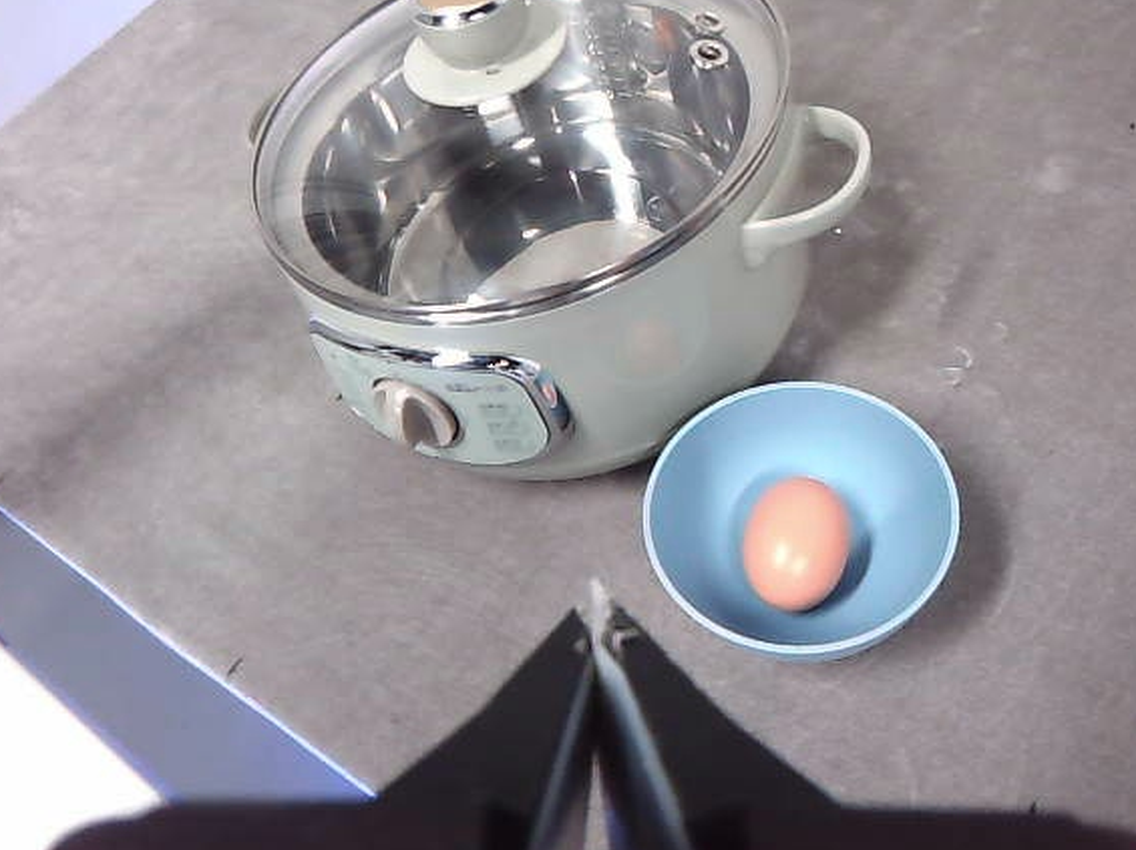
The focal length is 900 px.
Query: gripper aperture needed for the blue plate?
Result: 12.0 cm
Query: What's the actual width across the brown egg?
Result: 4.3 cm
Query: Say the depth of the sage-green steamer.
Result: 51.8 cm
